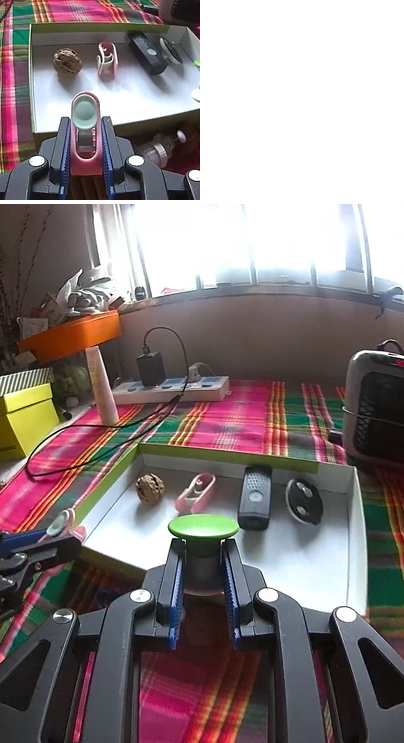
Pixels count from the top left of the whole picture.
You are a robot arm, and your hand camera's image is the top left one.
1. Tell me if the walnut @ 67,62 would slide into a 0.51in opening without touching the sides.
nope
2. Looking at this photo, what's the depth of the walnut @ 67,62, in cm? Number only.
20.7
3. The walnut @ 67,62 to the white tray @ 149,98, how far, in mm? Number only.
100
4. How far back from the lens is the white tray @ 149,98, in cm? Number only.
21.5
